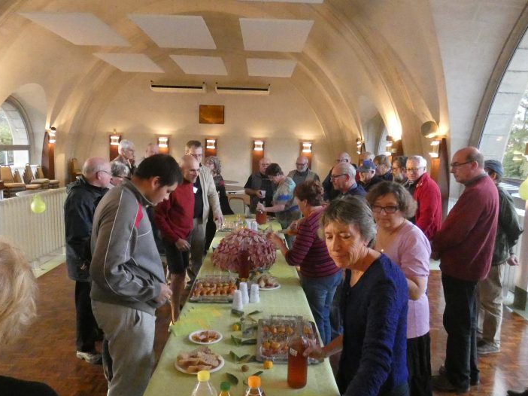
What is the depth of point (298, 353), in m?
1.921
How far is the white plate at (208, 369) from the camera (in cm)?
203.1
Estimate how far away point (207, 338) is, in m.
2.342
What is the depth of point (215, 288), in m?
3.055
